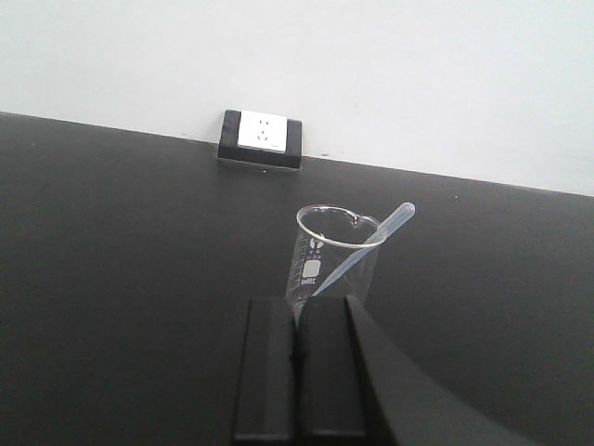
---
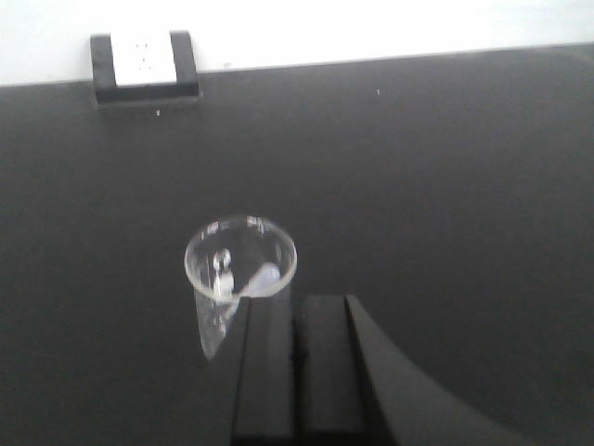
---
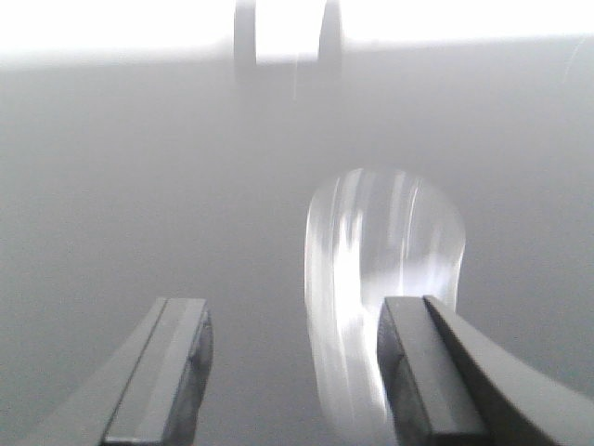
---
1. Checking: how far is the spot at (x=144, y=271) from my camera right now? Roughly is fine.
Approx. 32 centimeters.
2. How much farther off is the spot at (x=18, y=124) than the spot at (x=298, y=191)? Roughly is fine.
Approx. 9 centimeters.
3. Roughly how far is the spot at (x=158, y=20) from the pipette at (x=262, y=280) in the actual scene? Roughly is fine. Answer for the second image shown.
Approx. 55 centimeters.
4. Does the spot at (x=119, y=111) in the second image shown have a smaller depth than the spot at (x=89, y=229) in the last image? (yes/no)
No.
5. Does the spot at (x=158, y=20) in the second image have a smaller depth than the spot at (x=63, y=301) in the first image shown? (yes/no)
No.
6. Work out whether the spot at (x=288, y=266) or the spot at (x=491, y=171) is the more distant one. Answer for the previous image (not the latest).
The spot at (x=491, y=171).
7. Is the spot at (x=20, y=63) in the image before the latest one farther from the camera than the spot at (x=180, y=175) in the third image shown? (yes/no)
Yes.
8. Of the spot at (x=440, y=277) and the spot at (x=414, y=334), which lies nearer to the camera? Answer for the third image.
The spot at (x=414, y=334).
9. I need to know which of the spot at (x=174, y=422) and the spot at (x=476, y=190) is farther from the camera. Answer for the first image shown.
The spot at (x=476, y=190).
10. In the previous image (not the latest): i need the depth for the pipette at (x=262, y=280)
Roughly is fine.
Approx. 31 centimeters.
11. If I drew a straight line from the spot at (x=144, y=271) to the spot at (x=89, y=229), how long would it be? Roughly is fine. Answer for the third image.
Approx. 7 centimeters.
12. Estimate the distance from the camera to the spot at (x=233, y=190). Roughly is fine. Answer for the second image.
Approx. 53 centimeters.
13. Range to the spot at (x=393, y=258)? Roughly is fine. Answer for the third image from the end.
Approx. 55 centimeters.
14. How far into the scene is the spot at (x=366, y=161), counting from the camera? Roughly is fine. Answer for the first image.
Approx. 91 centimeters.
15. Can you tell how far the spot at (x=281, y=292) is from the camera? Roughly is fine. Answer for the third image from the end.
Approx. 45 centimeters.
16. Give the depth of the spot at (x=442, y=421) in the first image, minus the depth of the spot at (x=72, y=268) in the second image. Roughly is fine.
-36 centimeters.
